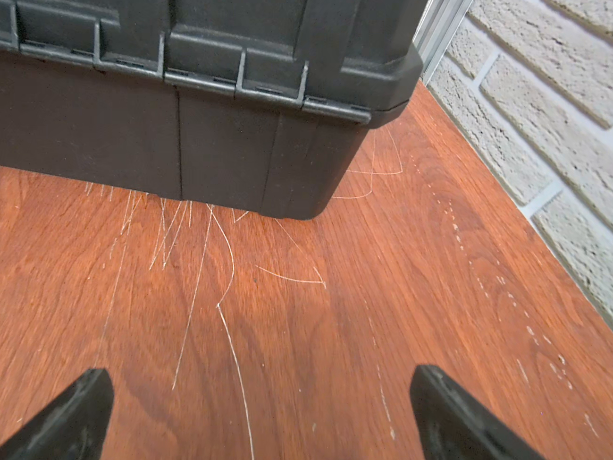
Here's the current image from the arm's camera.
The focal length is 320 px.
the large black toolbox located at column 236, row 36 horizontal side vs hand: Left.
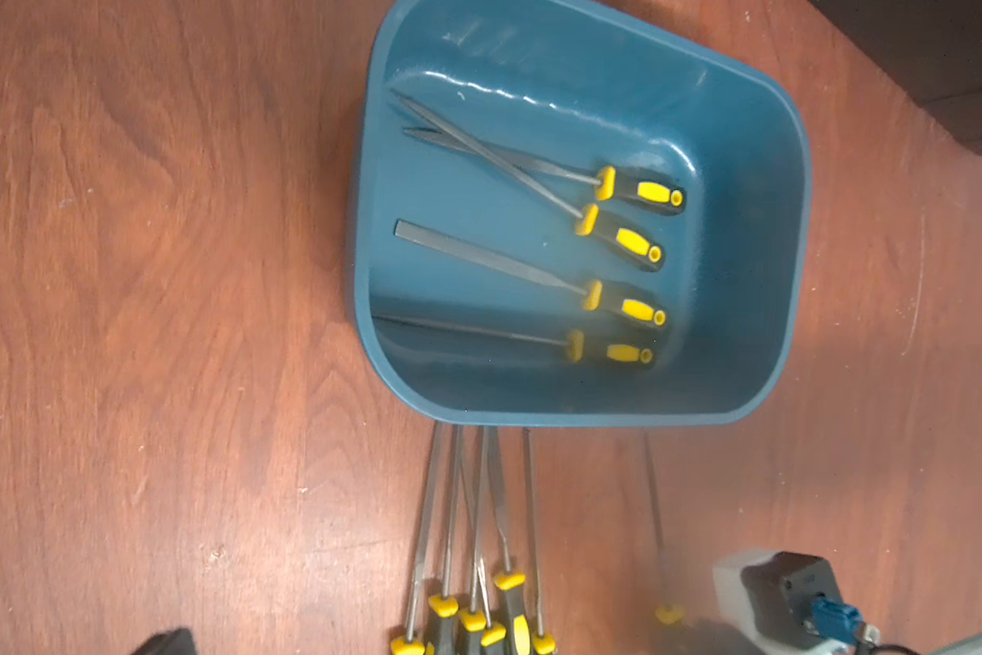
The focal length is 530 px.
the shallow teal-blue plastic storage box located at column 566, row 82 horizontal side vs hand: Right.
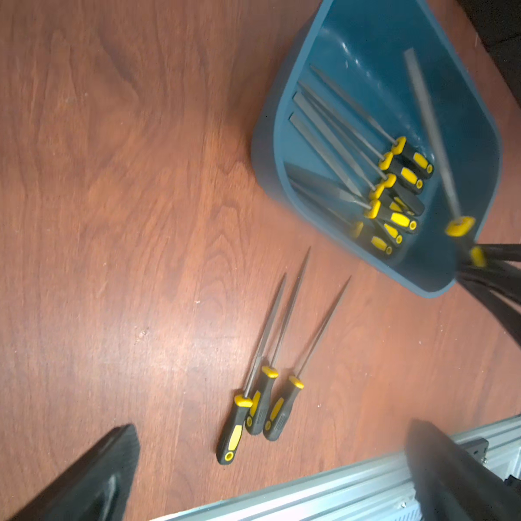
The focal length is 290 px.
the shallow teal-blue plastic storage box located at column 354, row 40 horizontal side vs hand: Right.
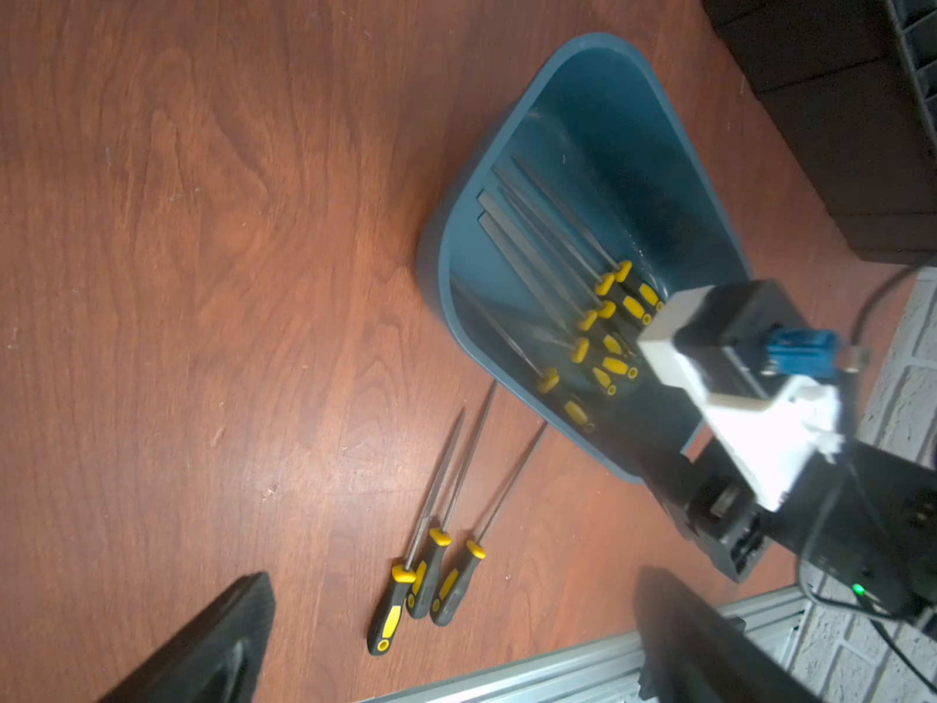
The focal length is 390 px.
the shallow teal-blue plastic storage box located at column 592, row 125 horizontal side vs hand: Right.
